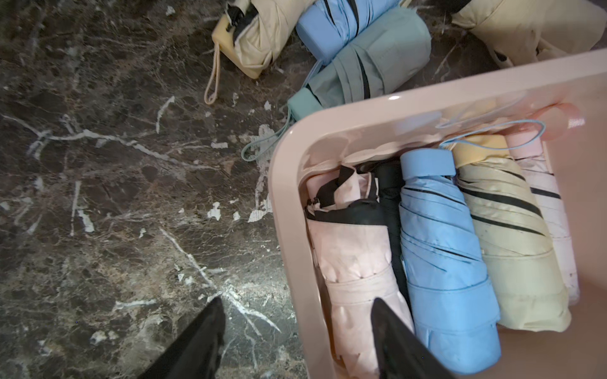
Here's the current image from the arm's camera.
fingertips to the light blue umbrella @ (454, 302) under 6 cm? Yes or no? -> No
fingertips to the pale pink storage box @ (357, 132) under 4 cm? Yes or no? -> No
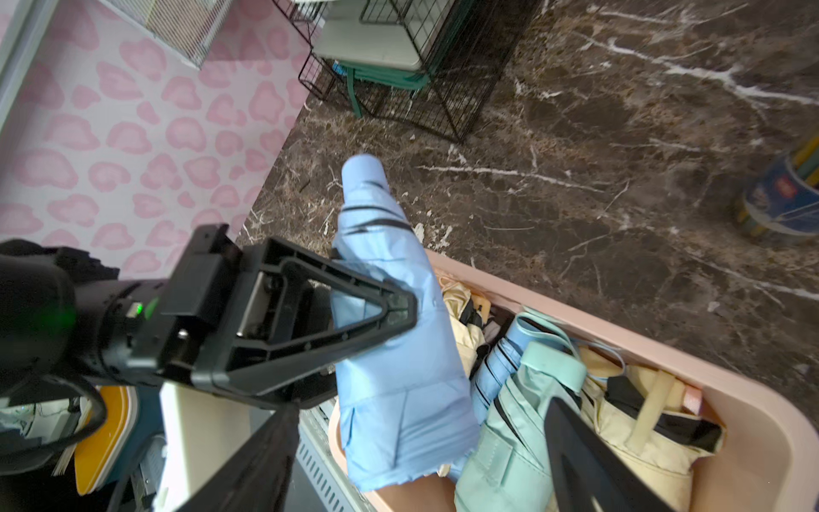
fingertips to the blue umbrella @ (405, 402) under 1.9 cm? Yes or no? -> No
